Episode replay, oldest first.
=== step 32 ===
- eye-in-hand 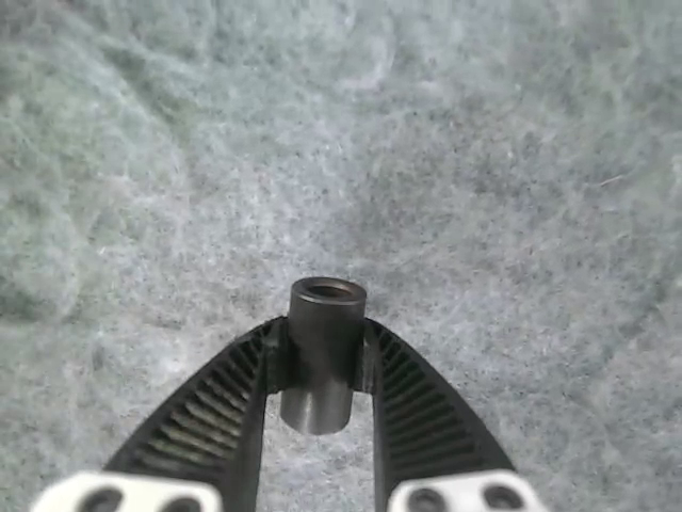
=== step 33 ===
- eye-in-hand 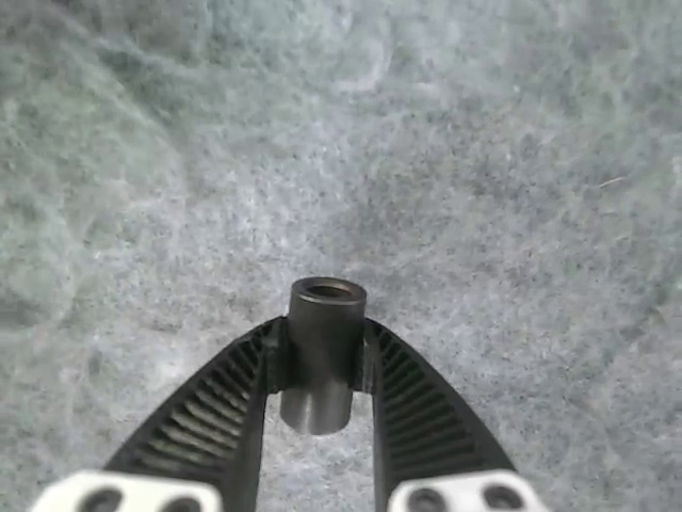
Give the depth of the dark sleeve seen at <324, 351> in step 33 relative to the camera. 118 mm, roughly.
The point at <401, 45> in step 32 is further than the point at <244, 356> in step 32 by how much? The gap is 22 mm.
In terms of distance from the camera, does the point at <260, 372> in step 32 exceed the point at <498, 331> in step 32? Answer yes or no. no
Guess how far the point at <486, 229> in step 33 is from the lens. 141 mm, roughly.
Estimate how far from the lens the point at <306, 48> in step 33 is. It's roughly 131 mm from the lens.
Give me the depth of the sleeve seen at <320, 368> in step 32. Maybe 119 mm.
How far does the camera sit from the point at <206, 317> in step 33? Approximately 150 mm.
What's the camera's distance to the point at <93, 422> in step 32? Approximately 161 mm.
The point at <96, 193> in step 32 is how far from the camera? That's 143 mm.
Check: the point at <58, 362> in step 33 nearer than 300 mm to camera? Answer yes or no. yes
